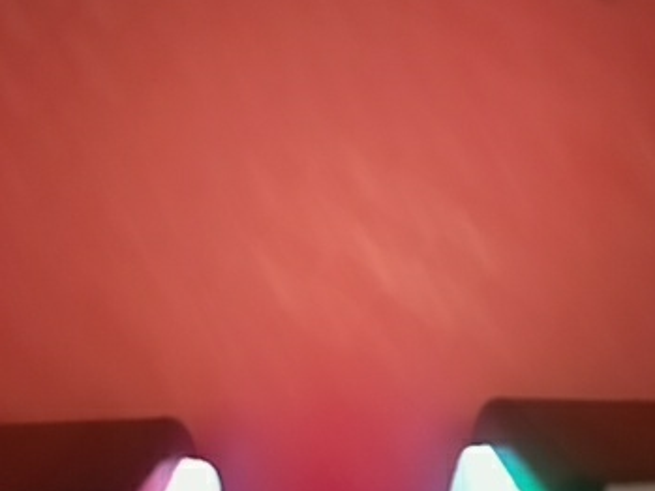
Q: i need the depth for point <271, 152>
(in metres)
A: around 0.079 metres
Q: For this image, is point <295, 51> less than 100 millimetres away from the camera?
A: yes
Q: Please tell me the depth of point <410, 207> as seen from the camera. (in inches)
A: around 3.0 inches
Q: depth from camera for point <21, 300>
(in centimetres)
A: around 7.5 centimetres
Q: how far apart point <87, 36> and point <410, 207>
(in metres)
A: around 0.050 metres
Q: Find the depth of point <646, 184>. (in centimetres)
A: around 7.7 centimetres
